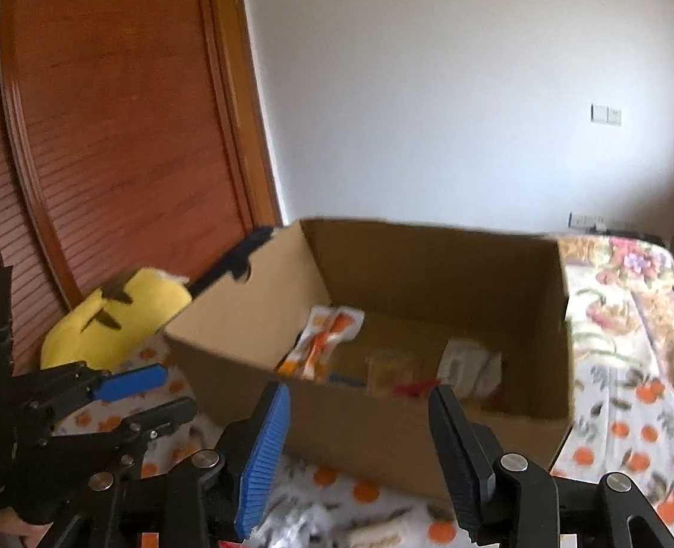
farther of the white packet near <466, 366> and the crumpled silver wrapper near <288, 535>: The white packet
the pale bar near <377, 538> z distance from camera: 8.0 inches
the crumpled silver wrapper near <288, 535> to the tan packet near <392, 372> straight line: 7.0 inches
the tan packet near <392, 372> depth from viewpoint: 13.2 inches
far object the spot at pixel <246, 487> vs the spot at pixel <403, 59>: The spot at pixel <403, 59>
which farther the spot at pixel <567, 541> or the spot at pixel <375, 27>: The spot at pixel <375, 27>
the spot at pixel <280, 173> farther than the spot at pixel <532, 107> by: 31.4 inches
